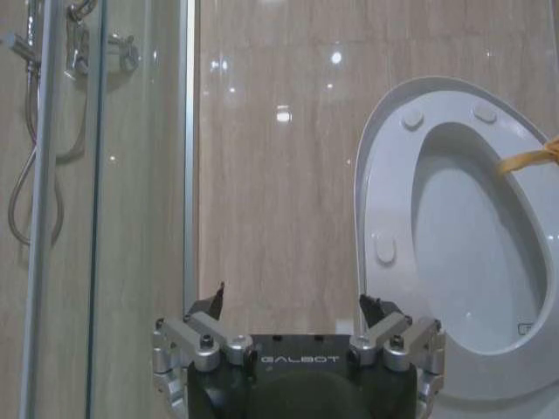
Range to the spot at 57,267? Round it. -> It's about 38 centimeters away.
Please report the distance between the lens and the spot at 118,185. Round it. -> 49 centimeters.
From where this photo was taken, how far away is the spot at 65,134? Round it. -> 41 centimeters, roughly.
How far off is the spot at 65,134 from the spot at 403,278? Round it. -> It comes to 53 centimeters.
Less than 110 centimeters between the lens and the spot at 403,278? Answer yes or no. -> yes
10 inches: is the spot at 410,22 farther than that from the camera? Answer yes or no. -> yes
